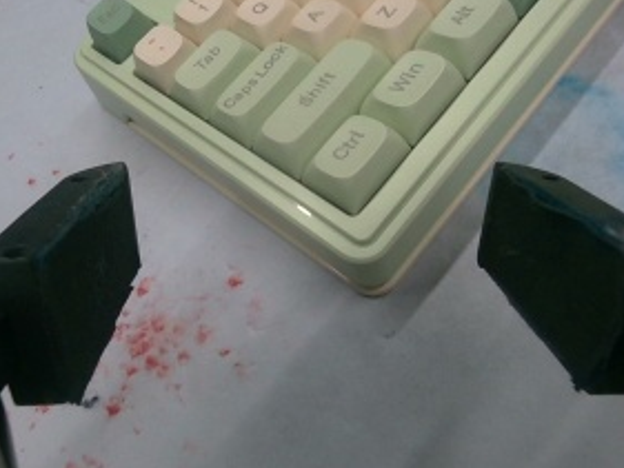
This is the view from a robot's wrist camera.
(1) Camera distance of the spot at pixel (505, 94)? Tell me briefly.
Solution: Approximately 122 millimeters.
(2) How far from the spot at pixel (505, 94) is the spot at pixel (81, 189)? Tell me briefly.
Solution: About 101 millimeters apart.
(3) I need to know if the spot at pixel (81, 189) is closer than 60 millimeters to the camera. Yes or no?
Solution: No
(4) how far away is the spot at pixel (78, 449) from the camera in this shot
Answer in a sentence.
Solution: The camera is 134 millimeters from the spot at pixel (78, 449).
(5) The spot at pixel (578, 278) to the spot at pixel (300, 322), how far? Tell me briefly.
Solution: Around 72 millimeters.
